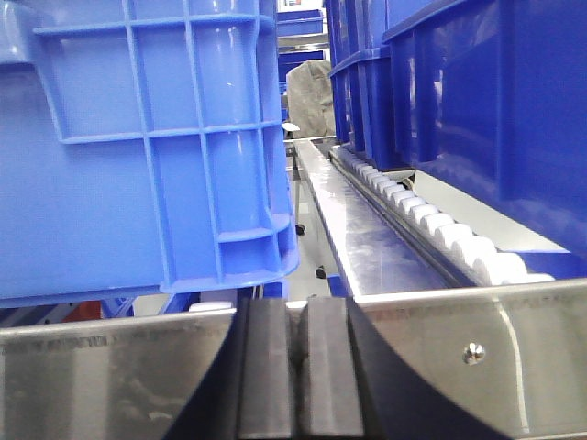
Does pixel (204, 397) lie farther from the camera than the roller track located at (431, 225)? no
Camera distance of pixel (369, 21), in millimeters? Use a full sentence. Pixel (369, 21) appears at a camera distance of 627 millimeters.
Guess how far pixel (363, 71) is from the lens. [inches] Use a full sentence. Seen from the camera, pixel (363, 71) lies at a depth of 26.0 inches.
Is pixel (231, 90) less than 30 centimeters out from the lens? yes
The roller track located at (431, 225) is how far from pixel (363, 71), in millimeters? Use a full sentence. The roller track located at (431, 225) lies at a distance from pixel (363, 71) of about 354 millimeters.
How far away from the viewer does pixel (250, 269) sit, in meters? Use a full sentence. Pixel (250, 269) is at a depth of 0.244 meters.
